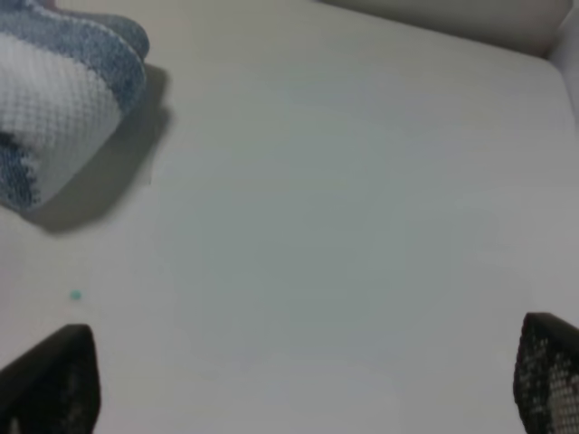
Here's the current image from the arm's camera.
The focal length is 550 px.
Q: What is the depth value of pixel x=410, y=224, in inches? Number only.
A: 18.8
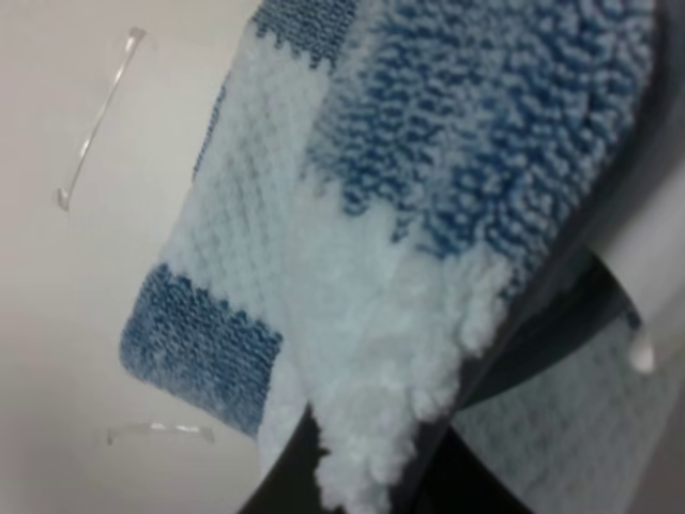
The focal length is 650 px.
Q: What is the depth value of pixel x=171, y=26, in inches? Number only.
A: 10.4
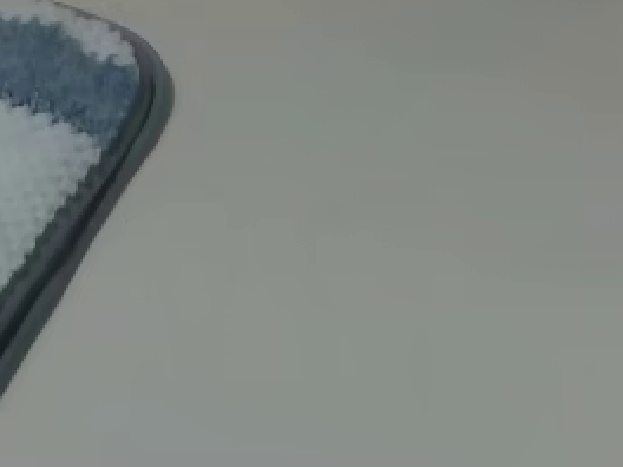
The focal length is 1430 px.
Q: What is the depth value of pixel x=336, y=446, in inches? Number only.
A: 17.9
